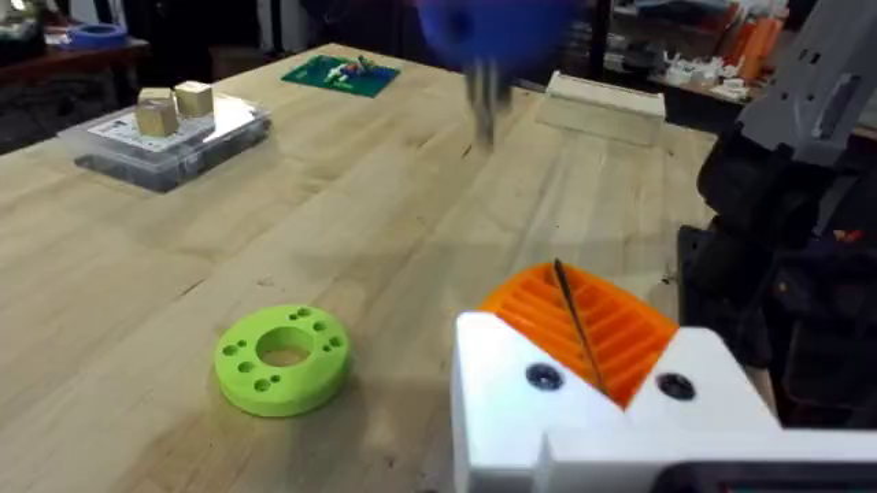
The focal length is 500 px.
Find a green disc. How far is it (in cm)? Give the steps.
Location: (272, 390)
Edge pixels: (214, 360), (348, 360)
Span in pixels = 348 - 214 = 134 px
Real span ~ 8.4 cm
Depth = focal length * real span / span in pixels = 500 * 8.4 / 134 = 31.3 cm
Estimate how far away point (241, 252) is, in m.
0.441
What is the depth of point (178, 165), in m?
0.504
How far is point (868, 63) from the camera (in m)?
0.324
